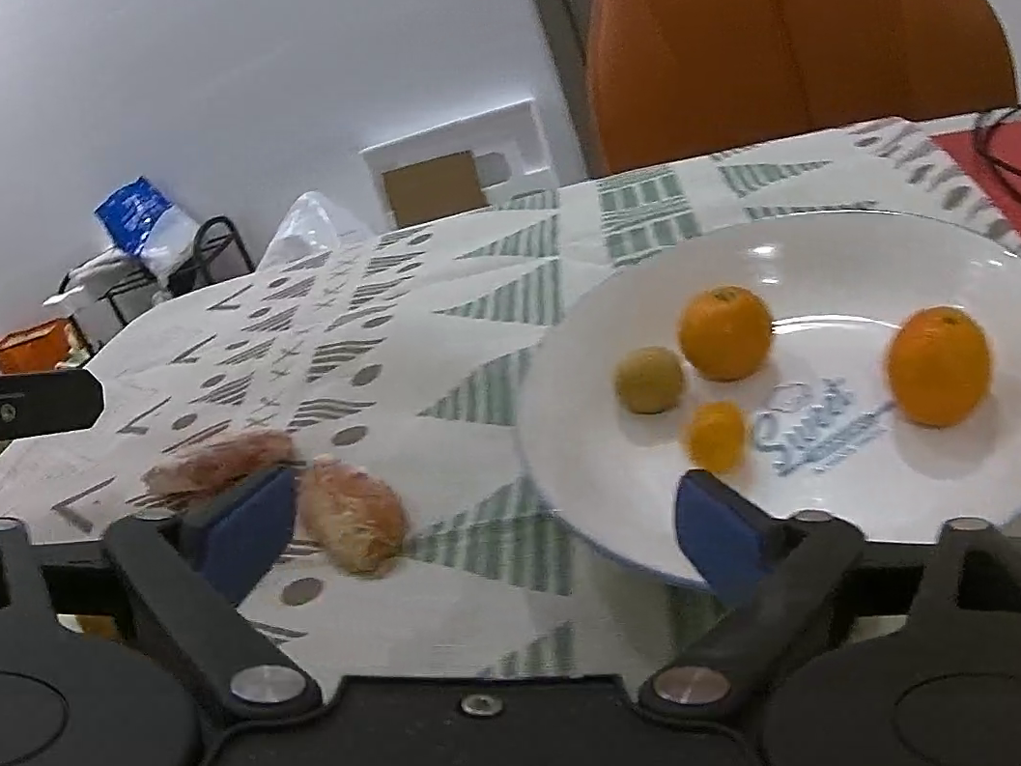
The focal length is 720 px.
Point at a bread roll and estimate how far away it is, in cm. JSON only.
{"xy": [355, 515], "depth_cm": 27.0}
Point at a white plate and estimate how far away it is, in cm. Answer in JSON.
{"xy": [829, 257], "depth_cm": 28.6}
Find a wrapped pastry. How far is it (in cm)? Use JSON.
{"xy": [217, 465], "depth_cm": 30.8}
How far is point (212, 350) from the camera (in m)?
0.498
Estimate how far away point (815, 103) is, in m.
0.706
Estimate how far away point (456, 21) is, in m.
1.631
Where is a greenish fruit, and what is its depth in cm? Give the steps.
Position in the image: (650, 380)
Edges: (614, 387), (685, 375)
Apparent span = sqrt((685 - 614)^2 + (387 - 375)^2) = 72 px
Physical span ≈ 2.8 cm
Distance = focal length * physical span / apparent span = 720 * 2.8 / 72 = 28.0 cm
